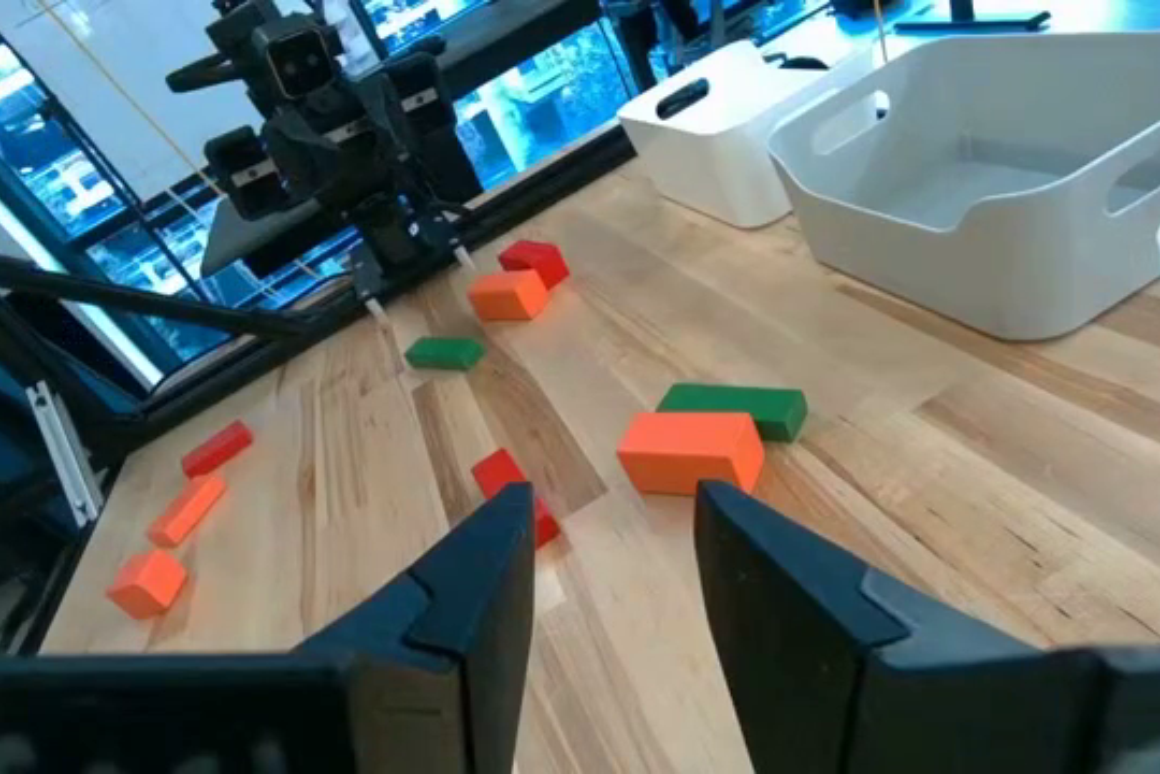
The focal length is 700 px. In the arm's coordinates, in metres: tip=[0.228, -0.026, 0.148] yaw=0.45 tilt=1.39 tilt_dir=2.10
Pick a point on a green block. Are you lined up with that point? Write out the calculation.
Green block: at (774, 407)
Going straight down, the gripper lands: below the image
Gap right in the image ~ 0.039 m
Gap up in the image ~ 0.201 m
Image right, in the arm's axes = (cos(yaw), sin(yaw)) = (cos(0.45), sin(0.45)) = (0.900, 0.435)
Image up, in the arm's axes = (-sin(yaw), cos(yaw)) = (-0.435, 0.900)
Move = gap right * image right + gap up * image up = 0.039 * (0.900, 0.435) + 0.201 * (-0.435, 0.900) = (-0.052, 0.198) m
New position = tip + move = (0.228, -0.026) + (-0.052, 0.198) = (0.176, 0.172) m
Length of the move = sqrt((-0.052)**2 + 0.198**2) = 0.205 m
Lined up (within 0.02 m)? 0.205 >= 0.02, so no
